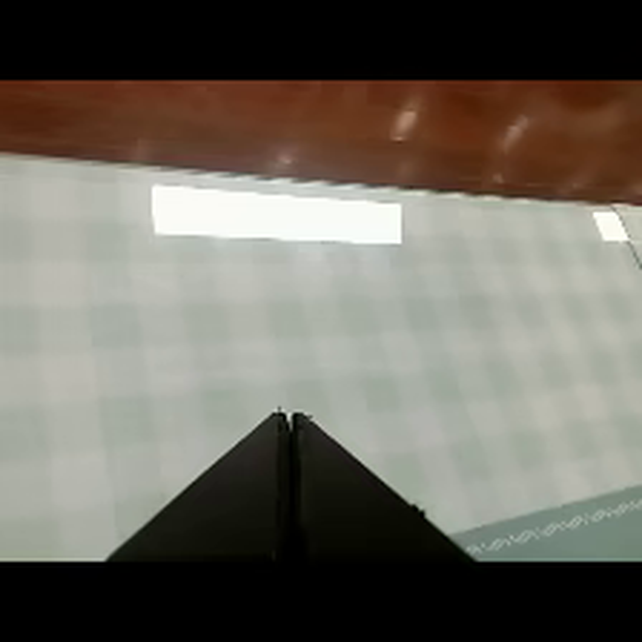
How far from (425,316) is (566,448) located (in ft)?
0.63

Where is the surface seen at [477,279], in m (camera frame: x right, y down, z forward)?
(0.190, -0.056, 0.735)

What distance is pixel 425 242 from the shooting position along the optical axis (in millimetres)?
724

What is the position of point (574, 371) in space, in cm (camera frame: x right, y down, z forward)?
(29.6, 4.2, 74.1)

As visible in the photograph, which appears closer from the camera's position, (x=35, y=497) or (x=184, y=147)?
(x=35, y=497)

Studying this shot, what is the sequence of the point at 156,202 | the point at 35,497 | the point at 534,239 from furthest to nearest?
the point at 534,239, the point at 156,202, the point at 35,497

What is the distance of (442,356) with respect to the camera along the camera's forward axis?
665 millimetres

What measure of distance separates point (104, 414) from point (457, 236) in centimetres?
43.3

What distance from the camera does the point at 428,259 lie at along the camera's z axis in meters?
0.71

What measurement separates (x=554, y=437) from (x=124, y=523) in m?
0.43

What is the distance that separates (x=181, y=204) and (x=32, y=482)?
0.27 m

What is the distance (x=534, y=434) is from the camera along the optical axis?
2.215 feet

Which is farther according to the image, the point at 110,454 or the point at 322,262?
the point at 322,262

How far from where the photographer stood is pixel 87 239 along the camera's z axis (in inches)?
21.69

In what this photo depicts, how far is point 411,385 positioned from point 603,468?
232 mm

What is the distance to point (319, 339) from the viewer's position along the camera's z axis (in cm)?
61.0

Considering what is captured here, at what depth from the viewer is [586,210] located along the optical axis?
0.88 meters

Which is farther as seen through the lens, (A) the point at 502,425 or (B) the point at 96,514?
(A) the point at 502,425

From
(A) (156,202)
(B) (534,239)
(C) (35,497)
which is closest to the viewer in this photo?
(C) (35,497)

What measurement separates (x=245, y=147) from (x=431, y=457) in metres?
0.34

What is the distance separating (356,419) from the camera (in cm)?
59.1

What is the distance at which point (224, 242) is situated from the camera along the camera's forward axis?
2.001 feet

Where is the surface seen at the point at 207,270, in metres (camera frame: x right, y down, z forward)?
(-0.078, -0.053, 0.590)
